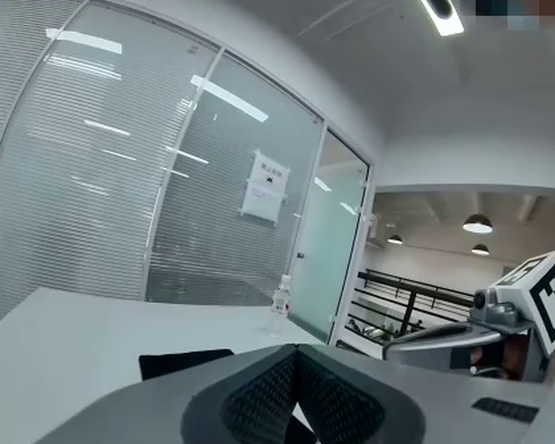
Prompt: I'm checking: the spot at pixel (280,337) further than 0.3 m from the camera? Reply YES or NO.
Response: YES

Prompt: How far does the spot at pixel (445,282) lie from the point of view of this shot, in m?
Response: 3.23 m

Prompt: From where the camera stands, is the spot at pixel (185,97) or the spot at pixel (369,188) closer?
Response: The spot at pixel (185,97)

Prompt: Tell me whether the spot at pixel (323,68) is closer to the camera than the spot at pixel (173,214). Reply YES or NO.
Response: NO

Prompt: Is the spot at pixel (315,245) nearer than 0.93 m to the camera or not? Reply YES or NO.
Response: NO

